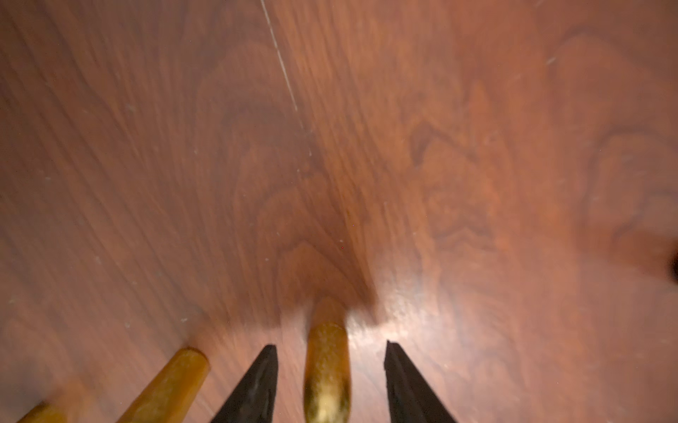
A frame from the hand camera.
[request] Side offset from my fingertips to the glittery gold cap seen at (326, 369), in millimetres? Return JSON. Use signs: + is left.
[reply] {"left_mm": 3}
